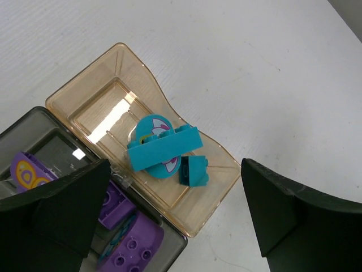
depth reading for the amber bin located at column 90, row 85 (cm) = 20.1
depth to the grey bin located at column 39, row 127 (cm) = 17.9
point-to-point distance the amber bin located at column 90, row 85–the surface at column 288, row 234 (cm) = 19.1
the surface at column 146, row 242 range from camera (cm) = 19.5
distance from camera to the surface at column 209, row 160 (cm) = 27.0
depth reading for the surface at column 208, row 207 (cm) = 20.0
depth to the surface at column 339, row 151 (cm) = 34.5
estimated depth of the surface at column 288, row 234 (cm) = 8.4
